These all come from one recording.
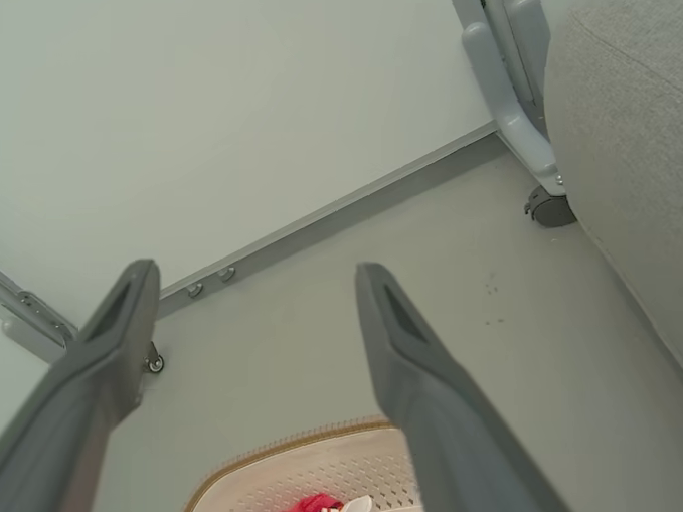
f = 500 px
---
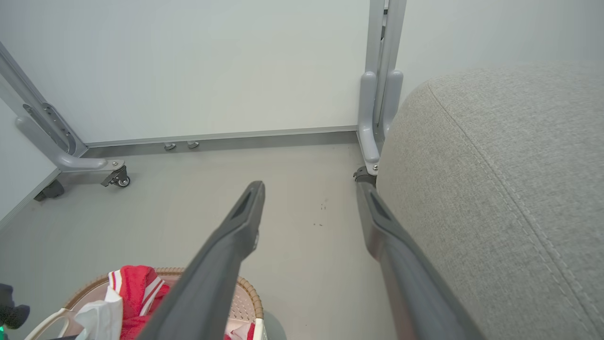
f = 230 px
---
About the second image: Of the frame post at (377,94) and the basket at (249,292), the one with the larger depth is the frame post.
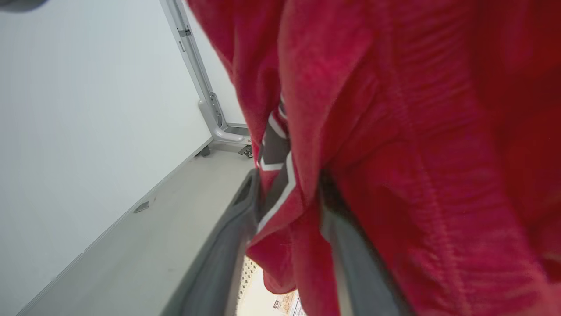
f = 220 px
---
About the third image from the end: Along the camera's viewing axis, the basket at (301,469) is 52 cm out.
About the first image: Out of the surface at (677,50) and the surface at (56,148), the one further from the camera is the surface at (56,148).
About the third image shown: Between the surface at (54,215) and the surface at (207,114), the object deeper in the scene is the surface at (207,114).
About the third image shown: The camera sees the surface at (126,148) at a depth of 65 cm.
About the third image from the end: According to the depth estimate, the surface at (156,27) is 66 cm from the camera.
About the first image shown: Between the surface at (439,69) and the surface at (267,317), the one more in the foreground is the surface at (439,69).
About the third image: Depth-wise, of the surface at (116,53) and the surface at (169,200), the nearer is the surface at (116,53).
